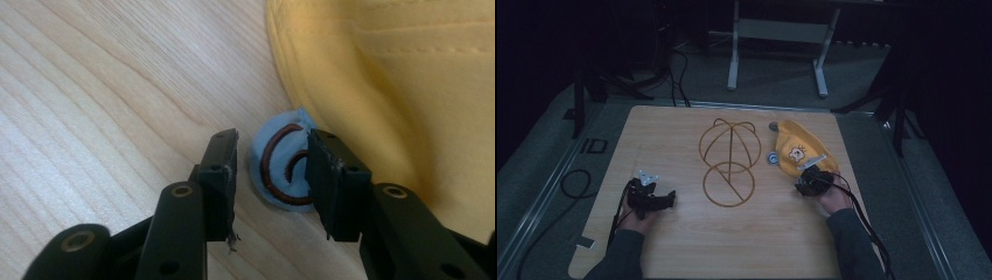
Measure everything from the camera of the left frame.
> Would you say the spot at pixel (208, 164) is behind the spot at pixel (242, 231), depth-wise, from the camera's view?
no
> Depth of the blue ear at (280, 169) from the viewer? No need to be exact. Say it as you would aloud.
eleven centimetres
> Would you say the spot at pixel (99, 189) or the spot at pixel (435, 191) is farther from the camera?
the spot at pixel (99, 189)
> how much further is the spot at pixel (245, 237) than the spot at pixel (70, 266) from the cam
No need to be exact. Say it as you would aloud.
six centimetres
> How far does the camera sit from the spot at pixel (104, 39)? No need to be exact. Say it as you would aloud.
twelve centimetres
